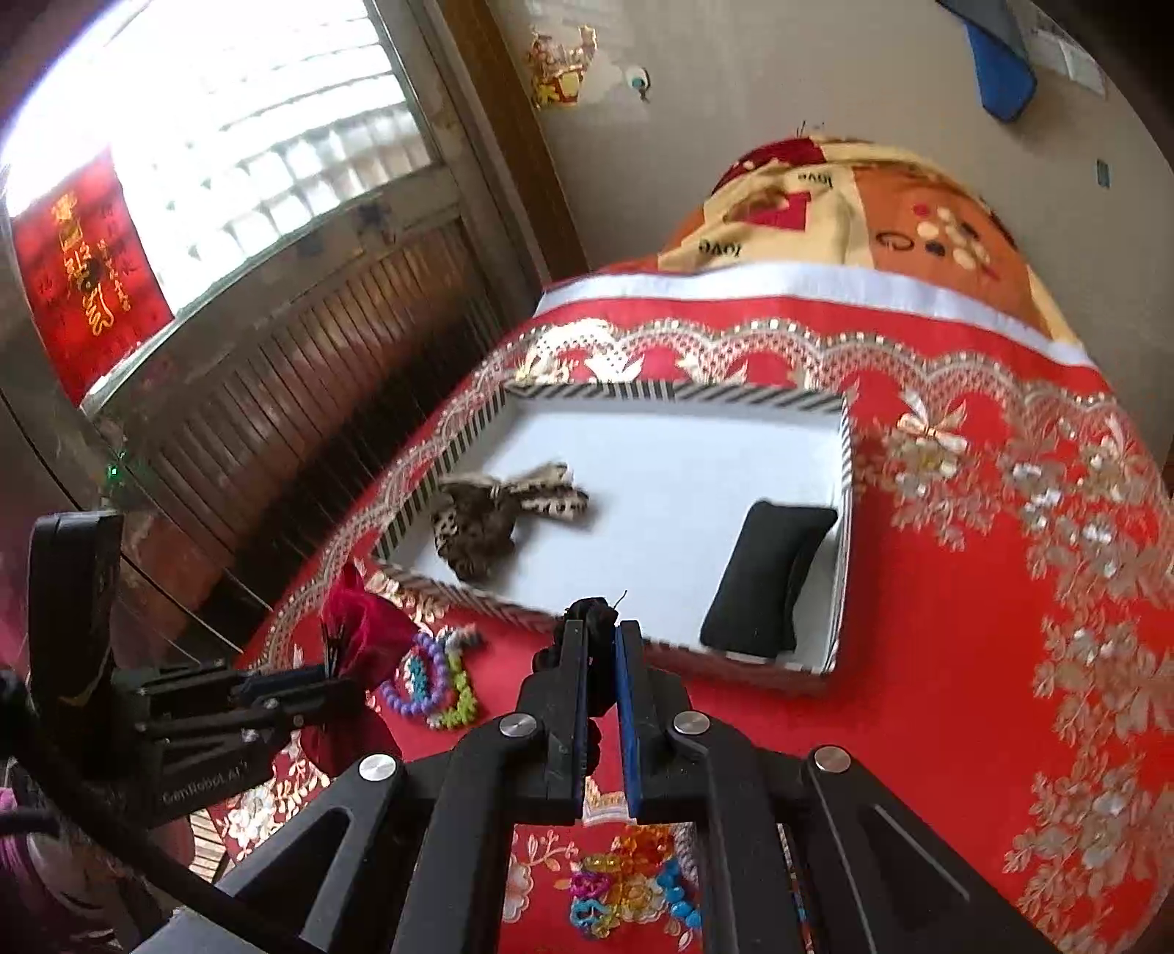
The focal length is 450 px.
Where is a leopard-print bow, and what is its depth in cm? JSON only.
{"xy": [478, 511], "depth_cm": 34.8}
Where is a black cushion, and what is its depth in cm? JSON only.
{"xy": [748, 617], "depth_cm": 21.8}
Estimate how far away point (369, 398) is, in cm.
57.1
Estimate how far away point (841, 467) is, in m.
0.281
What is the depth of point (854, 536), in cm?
26.2
